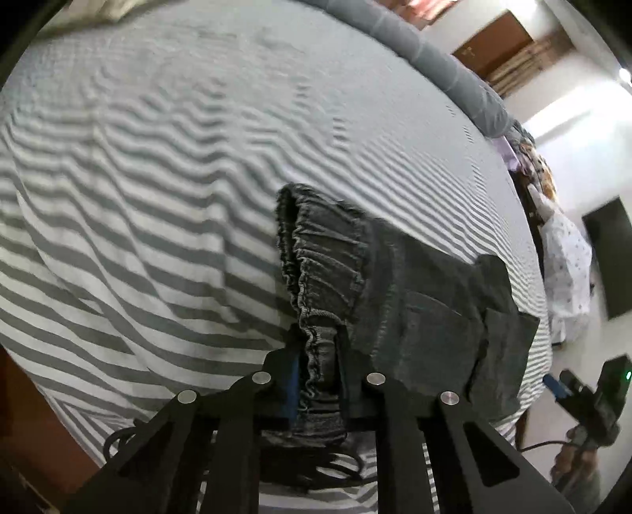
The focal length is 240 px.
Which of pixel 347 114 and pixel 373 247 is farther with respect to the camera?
pixel 347 114

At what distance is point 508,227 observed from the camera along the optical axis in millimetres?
501

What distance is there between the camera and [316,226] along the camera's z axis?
146mm

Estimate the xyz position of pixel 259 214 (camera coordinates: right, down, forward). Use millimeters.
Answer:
(-39, -36, 159)

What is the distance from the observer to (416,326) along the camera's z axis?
0.194m

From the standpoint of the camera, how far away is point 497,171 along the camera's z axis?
2.266 ft

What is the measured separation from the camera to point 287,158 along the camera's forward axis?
185mm

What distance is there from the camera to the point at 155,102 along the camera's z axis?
137mm

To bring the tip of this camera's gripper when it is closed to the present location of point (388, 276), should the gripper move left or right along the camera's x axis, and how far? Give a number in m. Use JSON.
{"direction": "right", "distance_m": 0.054}

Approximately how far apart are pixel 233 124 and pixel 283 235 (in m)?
0.115

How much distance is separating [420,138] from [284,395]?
1.373 feet

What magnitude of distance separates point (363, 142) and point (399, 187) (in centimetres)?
6.5

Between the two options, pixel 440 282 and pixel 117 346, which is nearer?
pixel 117 346

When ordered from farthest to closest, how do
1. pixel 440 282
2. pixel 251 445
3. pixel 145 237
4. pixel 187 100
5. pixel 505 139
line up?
pixel 505 139 > pixel 440 282 > pixel 187 100 > pixel 145 237 > pixel 251 445

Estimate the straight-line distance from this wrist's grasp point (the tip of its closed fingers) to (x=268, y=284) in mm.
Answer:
43

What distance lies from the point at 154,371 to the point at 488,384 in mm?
387

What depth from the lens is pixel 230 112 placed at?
171mm

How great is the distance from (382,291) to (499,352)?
284 mm

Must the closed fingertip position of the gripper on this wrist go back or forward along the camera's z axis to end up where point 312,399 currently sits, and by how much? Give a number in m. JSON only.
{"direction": "back", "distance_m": 0.039}

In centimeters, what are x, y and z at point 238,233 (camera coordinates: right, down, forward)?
(-5.0, -2.2, 14.8)

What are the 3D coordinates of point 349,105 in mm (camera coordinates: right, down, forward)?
(42, -212, 265)

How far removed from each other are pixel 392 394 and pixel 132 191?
0.577 ft

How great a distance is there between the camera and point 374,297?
0.167m

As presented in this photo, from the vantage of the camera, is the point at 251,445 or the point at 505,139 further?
the point at 505,139

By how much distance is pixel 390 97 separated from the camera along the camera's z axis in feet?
1.160

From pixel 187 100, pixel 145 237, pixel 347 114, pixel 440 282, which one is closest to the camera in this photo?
pixel 145 237

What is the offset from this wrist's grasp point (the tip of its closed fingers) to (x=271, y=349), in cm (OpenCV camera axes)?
(-2.7, 1.3, 0.5)
